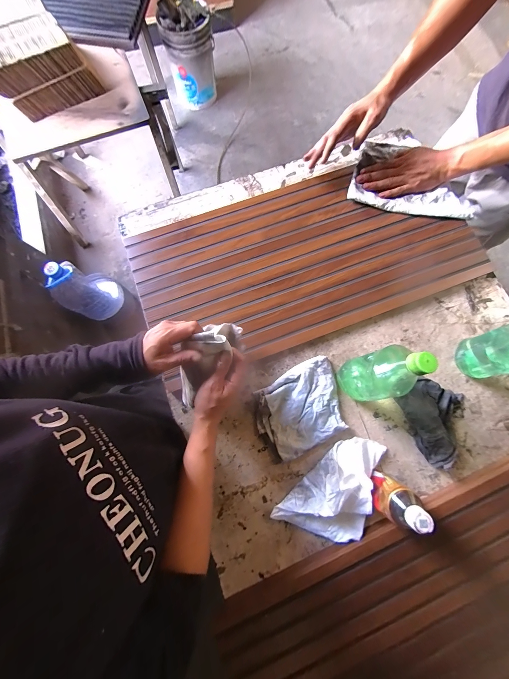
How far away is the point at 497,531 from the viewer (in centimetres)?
42.6

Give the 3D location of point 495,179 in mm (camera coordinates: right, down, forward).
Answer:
(686, -455, 678)

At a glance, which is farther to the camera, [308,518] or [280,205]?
[280,205]

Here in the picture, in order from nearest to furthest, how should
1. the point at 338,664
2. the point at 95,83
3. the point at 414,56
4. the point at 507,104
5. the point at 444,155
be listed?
the point at 338,664 → the point at 414,56 → the point at 444,155 → the point at 507,104 → the point at 95,83

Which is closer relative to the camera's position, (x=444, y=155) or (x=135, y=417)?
(x=135, y=417)

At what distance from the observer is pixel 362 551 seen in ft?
1.379

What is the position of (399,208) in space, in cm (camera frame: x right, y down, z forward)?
(34.3, -31.1, 56.6)

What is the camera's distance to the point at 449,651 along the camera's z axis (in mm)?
394

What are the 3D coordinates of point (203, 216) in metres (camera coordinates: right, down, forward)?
(-0.122, -0.294, 0.569)

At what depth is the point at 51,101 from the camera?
0.902 m

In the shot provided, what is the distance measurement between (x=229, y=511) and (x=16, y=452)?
0.397 m

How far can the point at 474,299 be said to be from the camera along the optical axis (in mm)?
544

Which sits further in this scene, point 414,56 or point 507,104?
point 507,104

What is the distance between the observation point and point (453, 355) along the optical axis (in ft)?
1.699

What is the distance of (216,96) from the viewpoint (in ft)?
5.698

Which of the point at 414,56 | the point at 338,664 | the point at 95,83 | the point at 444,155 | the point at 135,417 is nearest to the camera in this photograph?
the point at 135,417

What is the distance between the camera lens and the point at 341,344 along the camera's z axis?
1.704 ft

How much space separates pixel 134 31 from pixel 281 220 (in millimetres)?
1269

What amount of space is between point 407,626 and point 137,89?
1.812 metres

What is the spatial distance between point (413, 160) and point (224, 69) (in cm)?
233.0

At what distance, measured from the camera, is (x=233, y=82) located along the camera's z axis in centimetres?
174.6

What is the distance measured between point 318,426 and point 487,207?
2.821 ft

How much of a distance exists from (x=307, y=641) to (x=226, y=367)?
484mm
